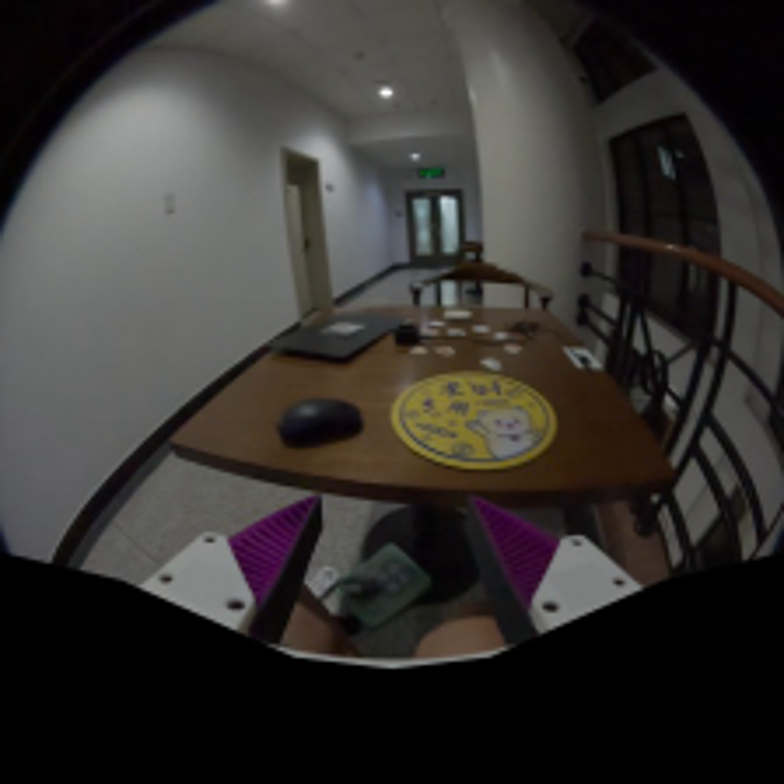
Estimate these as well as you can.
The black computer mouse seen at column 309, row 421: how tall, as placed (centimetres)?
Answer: I'd say 3.7 centimeters.
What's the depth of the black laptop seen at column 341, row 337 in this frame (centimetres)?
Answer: Estimated at 67.0 centimeters.
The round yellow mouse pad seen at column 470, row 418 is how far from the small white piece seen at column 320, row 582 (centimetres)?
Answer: approx 85.0 centimeters
